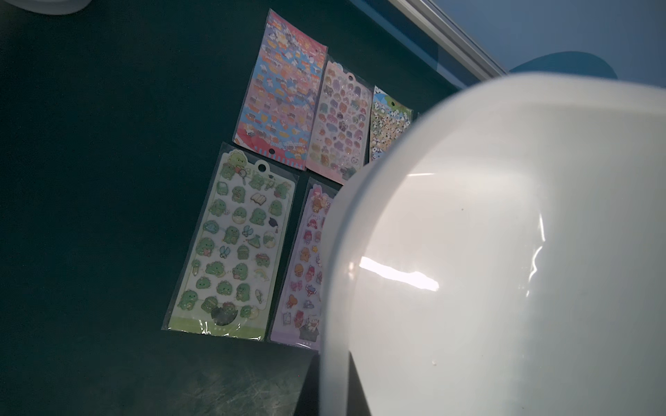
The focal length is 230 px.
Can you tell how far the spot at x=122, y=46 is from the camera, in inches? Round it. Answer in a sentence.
Measured from the camera, the spot at x=122, y=46 is 10in away.
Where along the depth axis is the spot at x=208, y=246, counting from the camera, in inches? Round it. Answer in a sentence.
The z-distance from the camera to the spot at x=208, y=246 is 10in.
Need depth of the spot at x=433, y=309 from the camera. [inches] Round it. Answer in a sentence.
The estimated depth of the spot at x=433, y=309 from the camera is 5in.
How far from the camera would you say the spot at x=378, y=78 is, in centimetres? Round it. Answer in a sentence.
The estimated depth of the spot at x=378, y=78 from the camera is 43cm.
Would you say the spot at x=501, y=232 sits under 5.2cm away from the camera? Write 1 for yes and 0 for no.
0
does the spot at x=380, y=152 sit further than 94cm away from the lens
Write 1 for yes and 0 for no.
0
